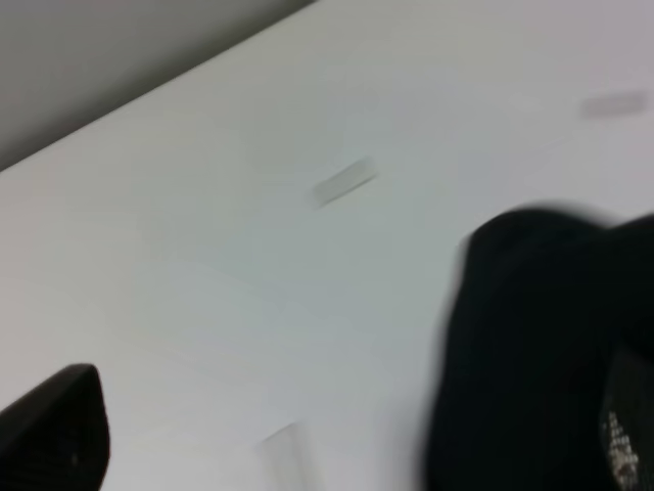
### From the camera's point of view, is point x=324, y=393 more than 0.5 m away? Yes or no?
No

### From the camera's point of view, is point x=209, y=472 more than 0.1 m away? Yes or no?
Yes

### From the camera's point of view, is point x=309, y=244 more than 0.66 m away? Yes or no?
No

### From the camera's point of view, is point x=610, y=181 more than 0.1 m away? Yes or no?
Yes

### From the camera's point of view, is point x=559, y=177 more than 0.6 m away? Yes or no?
No

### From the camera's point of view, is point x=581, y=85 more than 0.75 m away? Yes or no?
No

